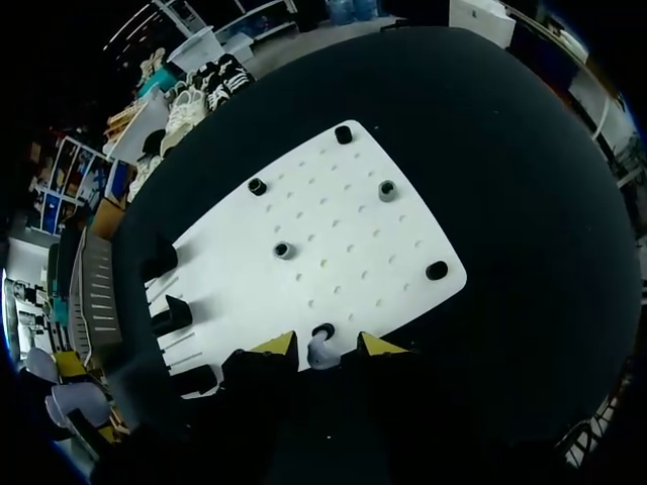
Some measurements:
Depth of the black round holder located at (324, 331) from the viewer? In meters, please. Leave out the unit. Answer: 0.124
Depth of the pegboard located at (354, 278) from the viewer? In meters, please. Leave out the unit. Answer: 0.135
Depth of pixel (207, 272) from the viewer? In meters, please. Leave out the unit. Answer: 0.166
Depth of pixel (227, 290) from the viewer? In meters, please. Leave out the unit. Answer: 0.158
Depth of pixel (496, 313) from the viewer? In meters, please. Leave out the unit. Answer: 0.113
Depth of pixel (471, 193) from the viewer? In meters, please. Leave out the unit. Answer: 0.131
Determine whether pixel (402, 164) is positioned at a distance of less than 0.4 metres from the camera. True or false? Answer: True.
